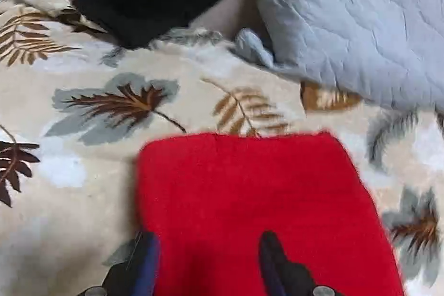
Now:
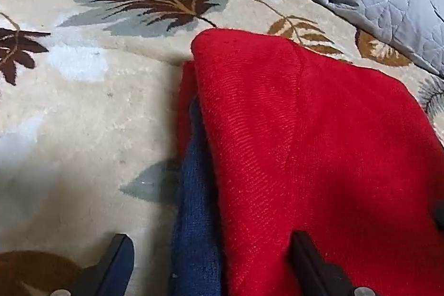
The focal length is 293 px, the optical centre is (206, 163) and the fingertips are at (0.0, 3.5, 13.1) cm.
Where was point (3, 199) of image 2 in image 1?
[27, 276]
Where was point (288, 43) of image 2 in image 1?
[213, 137]
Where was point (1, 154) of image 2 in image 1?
[21, 245]
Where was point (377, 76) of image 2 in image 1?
[304, 139]
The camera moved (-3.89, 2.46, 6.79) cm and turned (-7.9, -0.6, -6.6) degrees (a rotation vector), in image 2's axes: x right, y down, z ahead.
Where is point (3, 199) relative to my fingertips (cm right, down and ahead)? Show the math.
In image 1: (27, 276)
Lens distortion: too large to triangulate
Estimated depth ≈ 11.1 cm
Right of the camera ≈ -9.4 cm
Down from the camera ≈ 1.7 cm
Offset = (right, down, depth) - fingertips = (-9.4, 1.7, 11.1) - (0.0, 3.5, 13.1) = (-9.4, -1.8, -2.0) cm
Between the fingers? no
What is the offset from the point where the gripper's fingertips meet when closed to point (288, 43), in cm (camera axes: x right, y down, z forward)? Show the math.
In image 1: (213, 137)
Lens distortion: too large to triangulate
Estimated depth ≈ 16.6 cm
Right of the camera ≈ 5.1 cm
Down from the camera ≈ -7.4 cm
Offset = (right, down, depth) - fingertips = (5.1, -7.4, 16.6) - (0.0, 3.5, 13.1) = (5.1, -10.9, 3.5) cm
Between the fingers? no
